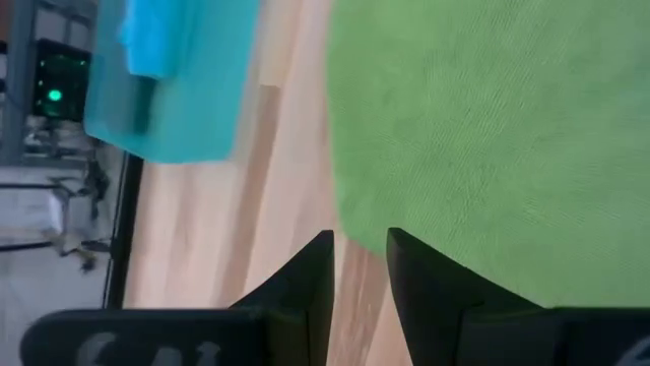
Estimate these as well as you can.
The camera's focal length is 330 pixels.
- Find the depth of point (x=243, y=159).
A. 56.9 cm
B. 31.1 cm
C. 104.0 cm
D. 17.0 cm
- B. 31.1 cm
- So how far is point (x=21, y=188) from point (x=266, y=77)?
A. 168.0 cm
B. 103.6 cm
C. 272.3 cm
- C. 272.3 cm
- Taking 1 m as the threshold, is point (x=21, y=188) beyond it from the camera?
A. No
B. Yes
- B. Yes
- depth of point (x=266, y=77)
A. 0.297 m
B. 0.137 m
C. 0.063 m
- A. 0.297 m
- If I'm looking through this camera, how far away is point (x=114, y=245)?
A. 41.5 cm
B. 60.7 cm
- A. 41.5 cm
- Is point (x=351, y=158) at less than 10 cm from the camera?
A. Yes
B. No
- B. No
